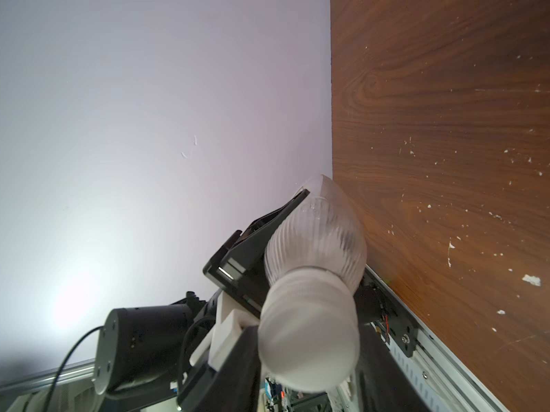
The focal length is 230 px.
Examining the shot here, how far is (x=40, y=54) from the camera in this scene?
0.468 meters

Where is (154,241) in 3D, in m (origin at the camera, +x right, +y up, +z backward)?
(-0.288, -0.081, -0.594)

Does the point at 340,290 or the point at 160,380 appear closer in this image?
the point at 340,290

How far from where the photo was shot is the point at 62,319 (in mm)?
603

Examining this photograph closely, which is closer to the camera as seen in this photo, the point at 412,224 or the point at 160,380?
the point at 160,380

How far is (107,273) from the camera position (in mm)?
593

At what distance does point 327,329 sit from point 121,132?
589mm

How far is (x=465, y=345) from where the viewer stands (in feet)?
0.843

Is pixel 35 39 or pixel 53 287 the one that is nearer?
pixel 35 39

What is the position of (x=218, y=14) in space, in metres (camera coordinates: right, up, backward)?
(-0.115, 0.375, -0.502)

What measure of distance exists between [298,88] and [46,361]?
874 millimetres

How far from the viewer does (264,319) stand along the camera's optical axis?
0.280 ft

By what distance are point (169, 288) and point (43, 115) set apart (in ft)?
1.395

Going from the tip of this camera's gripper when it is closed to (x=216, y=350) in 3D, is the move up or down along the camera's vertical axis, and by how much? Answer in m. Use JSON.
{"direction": "down", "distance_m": 0.019}

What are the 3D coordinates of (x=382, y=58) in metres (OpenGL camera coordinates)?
(0.169, 0.216, -0.348)

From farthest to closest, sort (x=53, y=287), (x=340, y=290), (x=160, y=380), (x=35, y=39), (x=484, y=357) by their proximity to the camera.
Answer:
(x=53, y=287) → (x=35, y=39) → (x=484, y=357) → (x=160, y=380) → (x=340, y=290)

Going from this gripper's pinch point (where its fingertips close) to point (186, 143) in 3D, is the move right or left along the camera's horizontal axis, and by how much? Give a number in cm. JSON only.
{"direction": "left", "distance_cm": 20.9}

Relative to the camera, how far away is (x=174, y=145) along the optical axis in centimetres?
54.9

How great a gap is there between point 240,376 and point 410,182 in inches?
13.09

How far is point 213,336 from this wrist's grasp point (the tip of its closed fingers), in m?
0.066

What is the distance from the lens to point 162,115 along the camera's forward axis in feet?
1.735

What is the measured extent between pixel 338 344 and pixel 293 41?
1.992ft

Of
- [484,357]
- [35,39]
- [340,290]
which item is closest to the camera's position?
[340,290]

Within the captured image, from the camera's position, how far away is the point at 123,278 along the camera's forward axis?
0.604 metres

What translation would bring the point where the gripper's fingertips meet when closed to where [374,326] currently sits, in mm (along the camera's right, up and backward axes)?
(193, -177, -356)

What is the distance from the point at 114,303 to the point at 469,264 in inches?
29.07

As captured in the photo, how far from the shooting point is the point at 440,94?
0.251 metres
